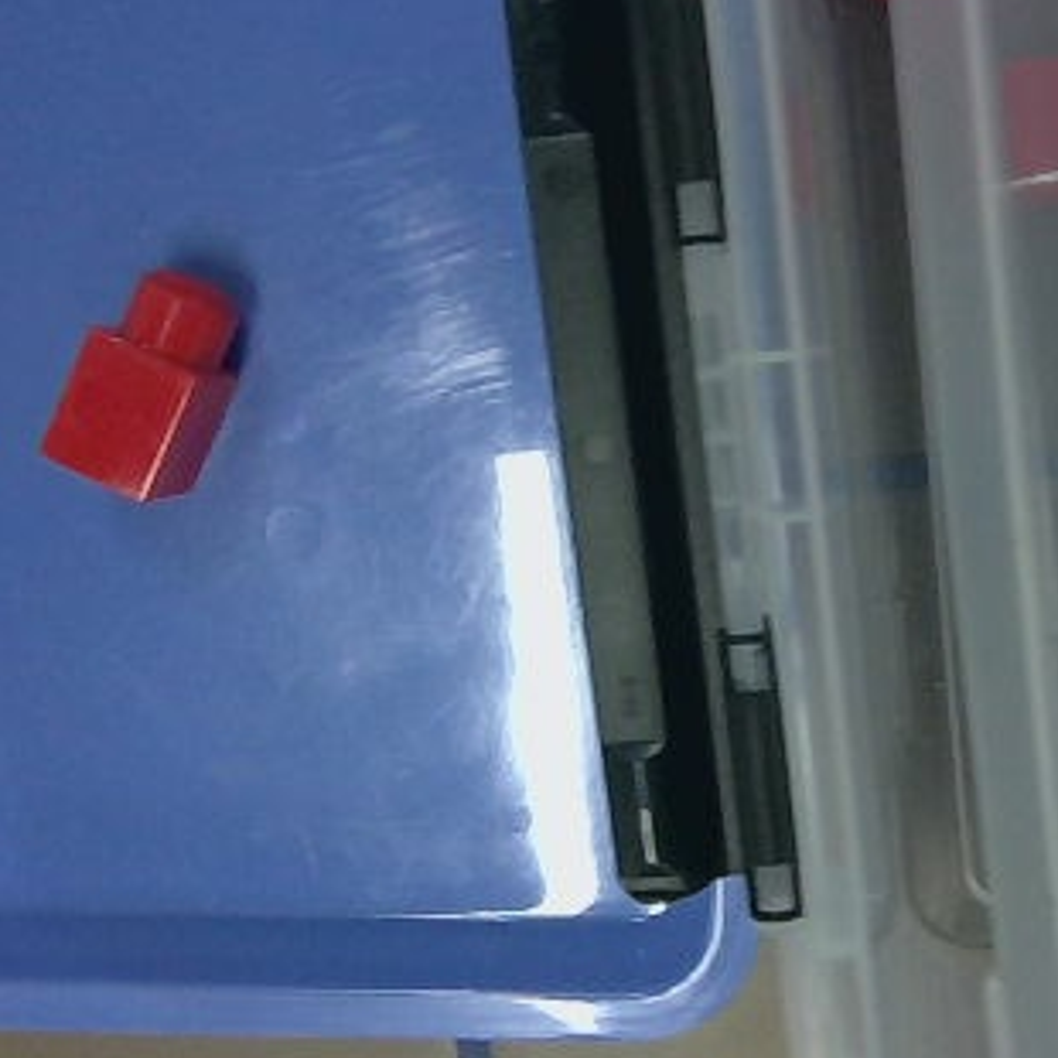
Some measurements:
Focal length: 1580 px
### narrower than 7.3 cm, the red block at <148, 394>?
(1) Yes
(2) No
1

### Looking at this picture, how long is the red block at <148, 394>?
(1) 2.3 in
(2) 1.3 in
1

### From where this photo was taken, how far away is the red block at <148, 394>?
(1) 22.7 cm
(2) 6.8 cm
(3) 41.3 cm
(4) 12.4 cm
3

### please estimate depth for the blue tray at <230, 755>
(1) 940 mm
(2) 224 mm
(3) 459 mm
3

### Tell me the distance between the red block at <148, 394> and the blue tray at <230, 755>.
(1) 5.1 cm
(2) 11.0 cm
2

